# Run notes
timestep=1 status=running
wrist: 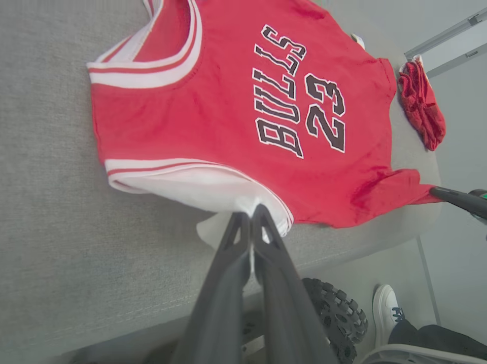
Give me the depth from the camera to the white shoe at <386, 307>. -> 34.6 in.
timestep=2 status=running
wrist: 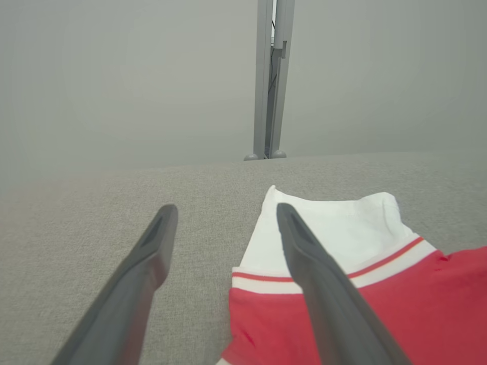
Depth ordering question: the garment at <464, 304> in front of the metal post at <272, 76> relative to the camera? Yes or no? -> Yes.
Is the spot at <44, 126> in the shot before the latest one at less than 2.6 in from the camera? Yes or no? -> No.
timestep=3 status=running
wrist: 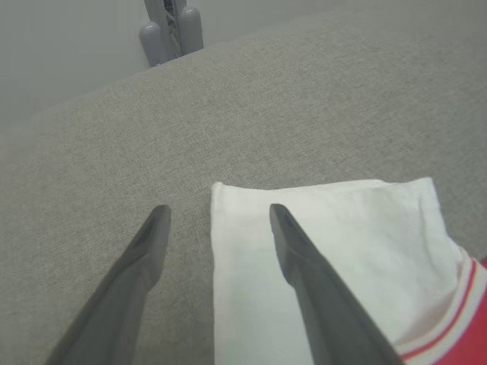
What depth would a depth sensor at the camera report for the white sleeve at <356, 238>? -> 5.6 in.
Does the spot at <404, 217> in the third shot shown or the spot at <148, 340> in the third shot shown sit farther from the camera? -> The spot at <404, 217> in the third shot shown.
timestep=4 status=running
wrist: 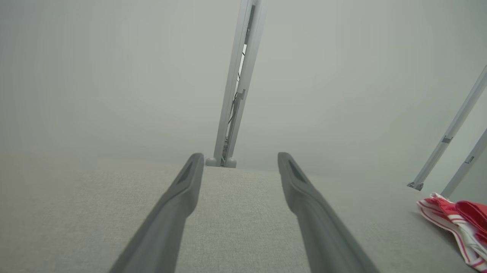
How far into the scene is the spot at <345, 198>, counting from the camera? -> 14.8 in.
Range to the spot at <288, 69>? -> 24.3 in.
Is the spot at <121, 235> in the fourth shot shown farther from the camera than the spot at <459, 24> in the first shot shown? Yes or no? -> No.
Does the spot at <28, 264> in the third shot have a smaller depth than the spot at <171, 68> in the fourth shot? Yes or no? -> Yes.
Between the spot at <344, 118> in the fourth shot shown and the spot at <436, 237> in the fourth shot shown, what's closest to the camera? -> The spot at <436, 237> in the fourth shot shown.
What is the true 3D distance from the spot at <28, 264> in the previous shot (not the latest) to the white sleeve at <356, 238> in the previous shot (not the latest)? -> 7.5 in.
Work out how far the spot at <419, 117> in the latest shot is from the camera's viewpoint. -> 30.7 in.
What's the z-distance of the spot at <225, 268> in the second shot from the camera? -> 7.5 in.
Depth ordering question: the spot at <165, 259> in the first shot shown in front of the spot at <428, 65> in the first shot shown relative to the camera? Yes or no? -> Yes.
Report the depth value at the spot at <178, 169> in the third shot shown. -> 6.4 in.
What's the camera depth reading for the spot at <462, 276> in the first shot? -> 39.2 in.
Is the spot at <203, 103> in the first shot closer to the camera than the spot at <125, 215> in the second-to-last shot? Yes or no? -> No.
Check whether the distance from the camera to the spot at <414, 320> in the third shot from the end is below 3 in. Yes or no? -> No.
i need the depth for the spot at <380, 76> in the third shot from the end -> 24.3 in.
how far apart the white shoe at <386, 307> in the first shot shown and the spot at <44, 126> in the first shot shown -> 43.7 in.
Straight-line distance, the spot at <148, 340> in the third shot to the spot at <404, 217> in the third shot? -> 6.1 in.
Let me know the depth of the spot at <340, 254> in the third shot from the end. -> 7.6 in.
